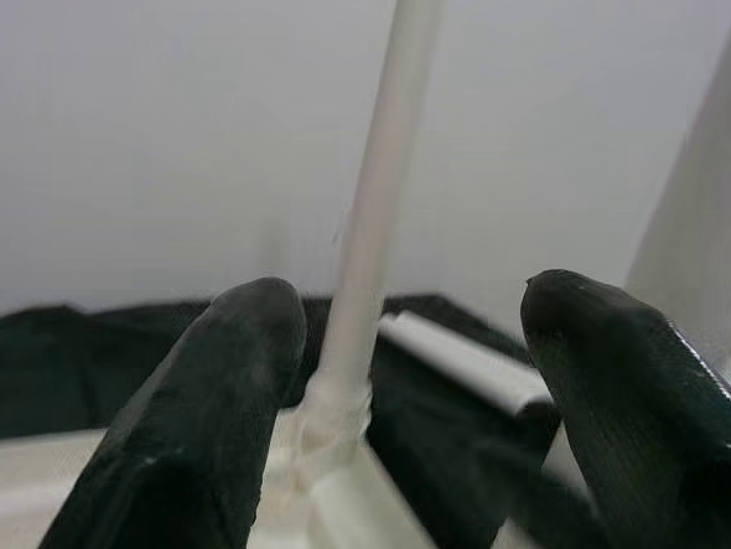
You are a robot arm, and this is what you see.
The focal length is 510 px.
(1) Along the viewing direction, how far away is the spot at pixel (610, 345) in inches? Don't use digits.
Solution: Three inches.
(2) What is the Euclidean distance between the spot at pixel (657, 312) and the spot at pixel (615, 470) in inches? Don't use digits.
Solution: One inch.
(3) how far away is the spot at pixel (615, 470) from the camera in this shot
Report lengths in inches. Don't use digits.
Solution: Three inches.
